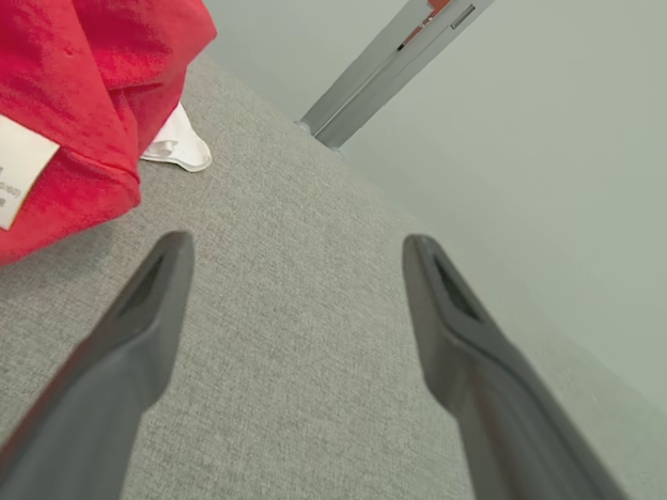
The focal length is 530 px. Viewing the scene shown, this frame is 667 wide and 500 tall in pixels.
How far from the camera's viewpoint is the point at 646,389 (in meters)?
1.096

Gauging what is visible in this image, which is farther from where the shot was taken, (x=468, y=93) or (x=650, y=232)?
(x=650, y=232)

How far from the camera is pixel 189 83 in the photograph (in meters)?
0.333

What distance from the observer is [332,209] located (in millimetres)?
359

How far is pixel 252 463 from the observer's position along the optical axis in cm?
20.3

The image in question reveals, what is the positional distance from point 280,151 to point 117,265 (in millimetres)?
180

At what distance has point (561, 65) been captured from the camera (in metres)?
0.683

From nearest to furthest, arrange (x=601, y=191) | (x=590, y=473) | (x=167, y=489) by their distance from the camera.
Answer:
(x=590, y=473) → (x=167, y=489) → (x=601, y=191)

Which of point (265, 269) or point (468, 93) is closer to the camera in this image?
point (265, 269)

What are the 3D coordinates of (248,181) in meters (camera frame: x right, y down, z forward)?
(-0.051, -0.042, 0.307)

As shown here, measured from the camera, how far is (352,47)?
673 millimetres

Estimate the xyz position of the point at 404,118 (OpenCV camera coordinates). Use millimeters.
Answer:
(100, -188, 736)

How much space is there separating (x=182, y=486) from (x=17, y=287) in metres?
0.091

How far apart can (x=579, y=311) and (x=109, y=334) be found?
39.54 inches

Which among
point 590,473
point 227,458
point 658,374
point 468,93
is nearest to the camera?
point 590,473

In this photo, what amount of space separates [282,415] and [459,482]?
0.114 meters

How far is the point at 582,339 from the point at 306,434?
911 millimetres

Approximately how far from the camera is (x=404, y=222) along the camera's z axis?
443 millimetres

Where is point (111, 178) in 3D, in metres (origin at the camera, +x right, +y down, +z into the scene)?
(-0.076, -0.025, 0.170)

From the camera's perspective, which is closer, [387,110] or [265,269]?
[265,269]

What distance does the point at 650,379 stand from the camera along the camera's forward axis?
1.079 m

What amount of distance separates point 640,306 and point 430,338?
1007 mm

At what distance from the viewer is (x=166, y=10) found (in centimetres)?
18.4
